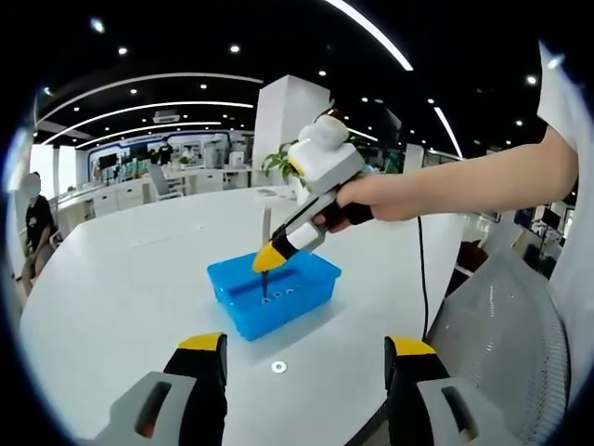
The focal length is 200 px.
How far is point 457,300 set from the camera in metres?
0.27

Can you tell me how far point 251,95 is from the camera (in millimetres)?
3403

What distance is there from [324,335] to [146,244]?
49.8 cm

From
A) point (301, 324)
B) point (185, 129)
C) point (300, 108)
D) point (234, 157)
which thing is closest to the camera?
point (301, 324)

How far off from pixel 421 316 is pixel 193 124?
575.7cm

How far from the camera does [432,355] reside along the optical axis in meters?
0.07

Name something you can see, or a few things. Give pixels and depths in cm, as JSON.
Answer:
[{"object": "container", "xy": [275, 287], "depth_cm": 31.8}]

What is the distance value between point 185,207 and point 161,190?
126.0 centimetres

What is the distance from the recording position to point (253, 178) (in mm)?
3444

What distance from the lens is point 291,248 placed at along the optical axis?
22.2 cm

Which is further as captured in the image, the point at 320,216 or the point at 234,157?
the point at 234,157

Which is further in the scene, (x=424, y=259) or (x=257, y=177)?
(x=257, y=177)

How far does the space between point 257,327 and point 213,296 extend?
0.373ft

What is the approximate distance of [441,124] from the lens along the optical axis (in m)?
3.02

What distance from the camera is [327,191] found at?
8.06 inches

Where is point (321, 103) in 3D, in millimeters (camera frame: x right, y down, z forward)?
(240, -2403, 2767)

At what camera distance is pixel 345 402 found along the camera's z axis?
0.15 meters

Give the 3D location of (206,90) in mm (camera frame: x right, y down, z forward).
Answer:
(-2192, -3288, 2849)
